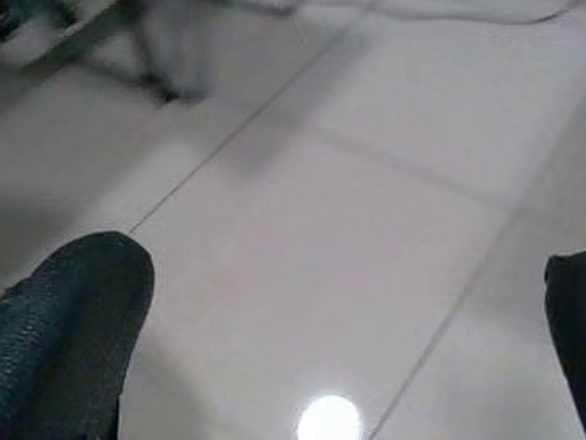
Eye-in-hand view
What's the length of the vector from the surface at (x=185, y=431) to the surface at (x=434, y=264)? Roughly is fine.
17 in.
